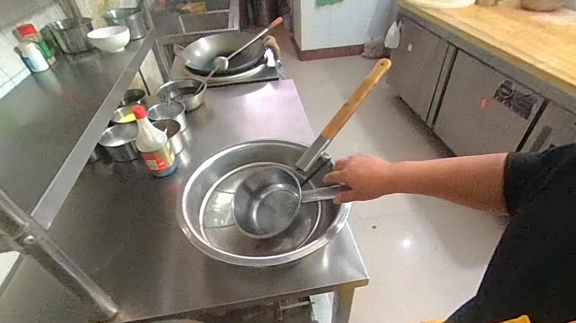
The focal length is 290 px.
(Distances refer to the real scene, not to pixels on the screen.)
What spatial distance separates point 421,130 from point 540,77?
780 mm

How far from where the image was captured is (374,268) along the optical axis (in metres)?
1.153

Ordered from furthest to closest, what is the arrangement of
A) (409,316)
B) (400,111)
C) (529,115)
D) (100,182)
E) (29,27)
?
1. (400,111)
2. (529,115)
3. (409,316)
4. (100,182)
5. (29,27)

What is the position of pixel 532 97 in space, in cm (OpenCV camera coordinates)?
(106.0, -27.7, 127.8)

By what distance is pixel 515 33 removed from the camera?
4.721ft

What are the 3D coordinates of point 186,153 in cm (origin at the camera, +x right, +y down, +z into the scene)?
(-34.3, -2.8, 99.4)

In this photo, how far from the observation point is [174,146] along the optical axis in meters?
0.951

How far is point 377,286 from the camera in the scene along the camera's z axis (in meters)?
1.118

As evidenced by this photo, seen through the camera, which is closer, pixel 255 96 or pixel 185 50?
pixel 255 96

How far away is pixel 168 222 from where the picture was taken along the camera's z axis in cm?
105.8

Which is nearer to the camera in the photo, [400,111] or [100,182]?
[100,182]

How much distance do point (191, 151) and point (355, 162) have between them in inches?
26.76

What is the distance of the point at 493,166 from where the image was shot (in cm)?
43.4

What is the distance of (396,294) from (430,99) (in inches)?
63.81

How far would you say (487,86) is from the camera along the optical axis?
1.437 meters

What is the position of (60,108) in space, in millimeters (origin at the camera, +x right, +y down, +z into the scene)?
(-669, -156, 869)

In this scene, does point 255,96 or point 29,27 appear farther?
point 255,96

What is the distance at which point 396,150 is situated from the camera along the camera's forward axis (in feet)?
6.853

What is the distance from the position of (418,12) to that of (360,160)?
178.1cm

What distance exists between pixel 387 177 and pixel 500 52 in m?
1.323

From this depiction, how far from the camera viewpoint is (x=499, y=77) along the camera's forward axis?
4.472ft

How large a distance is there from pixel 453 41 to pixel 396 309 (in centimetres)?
147.9

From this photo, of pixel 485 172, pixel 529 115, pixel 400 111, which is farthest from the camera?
pixel 400 111
